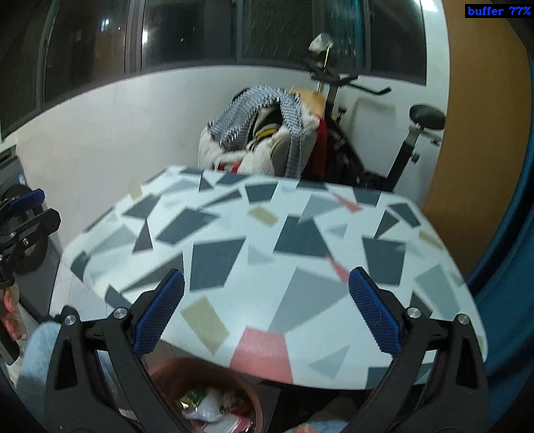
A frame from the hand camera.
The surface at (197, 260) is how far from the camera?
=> Depth: 14.6 in.
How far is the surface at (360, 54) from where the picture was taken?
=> Depth: 46.6 in.
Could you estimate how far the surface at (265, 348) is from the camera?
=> Roughly 9.0 in from the viewpoint.
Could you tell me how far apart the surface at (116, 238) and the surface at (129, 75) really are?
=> Around 44.7 in, point to point.
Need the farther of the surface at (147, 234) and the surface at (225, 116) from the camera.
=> The surface at (225, 116) is farther.
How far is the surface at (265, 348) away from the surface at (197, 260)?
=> Around 8.4 in.
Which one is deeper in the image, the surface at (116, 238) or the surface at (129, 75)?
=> The surface at (129, 75) is further.
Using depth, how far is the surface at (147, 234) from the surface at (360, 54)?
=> Looks like 74.4 in.
